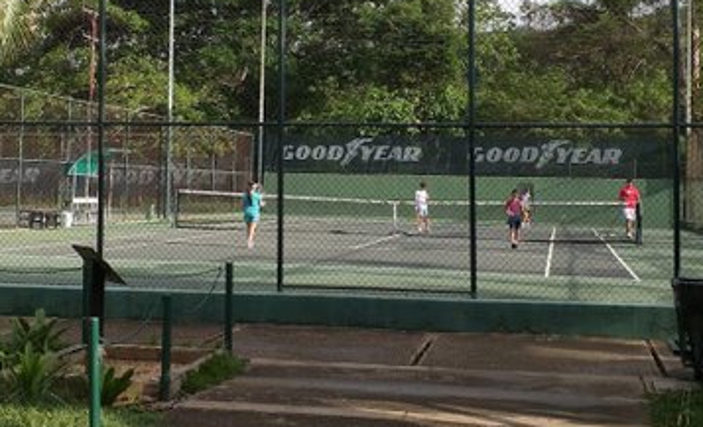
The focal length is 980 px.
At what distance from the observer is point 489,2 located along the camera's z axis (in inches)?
424

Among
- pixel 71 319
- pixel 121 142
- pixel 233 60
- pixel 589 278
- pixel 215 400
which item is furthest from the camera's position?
pixel 233 60

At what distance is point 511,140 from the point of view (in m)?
11.1

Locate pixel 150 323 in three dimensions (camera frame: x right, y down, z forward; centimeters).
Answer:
(-220, 120, 1103)

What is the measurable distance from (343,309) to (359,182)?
11222 millimetres

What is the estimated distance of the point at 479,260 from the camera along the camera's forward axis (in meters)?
18.0

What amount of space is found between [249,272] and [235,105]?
32719mm

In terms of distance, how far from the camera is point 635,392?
774 cm

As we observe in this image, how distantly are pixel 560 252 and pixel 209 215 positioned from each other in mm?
15417

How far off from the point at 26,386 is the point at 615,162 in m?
6.71

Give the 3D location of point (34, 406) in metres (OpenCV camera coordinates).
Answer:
(-2.24, 1.36, 7.18)

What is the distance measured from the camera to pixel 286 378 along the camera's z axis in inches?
326

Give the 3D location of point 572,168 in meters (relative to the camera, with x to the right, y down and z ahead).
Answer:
(2.60, -0.53, 11.43)

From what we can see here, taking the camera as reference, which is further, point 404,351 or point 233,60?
point 233,60

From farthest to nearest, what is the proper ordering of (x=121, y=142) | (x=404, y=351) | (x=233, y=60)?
(x=233, y=60) → (x=121, y=142) → (x=404, y=351)

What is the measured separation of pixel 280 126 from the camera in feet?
35.5

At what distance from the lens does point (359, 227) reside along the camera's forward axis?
2904 centimetres

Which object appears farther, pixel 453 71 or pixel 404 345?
pixel 453 71

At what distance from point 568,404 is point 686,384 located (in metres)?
1.08

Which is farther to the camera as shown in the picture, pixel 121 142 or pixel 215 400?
pixel 121 142

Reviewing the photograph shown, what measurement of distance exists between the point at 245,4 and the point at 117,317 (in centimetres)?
2044

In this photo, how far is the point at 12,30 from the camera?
30.4ft

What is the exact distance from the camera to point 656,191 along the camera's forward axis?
19.3 meters
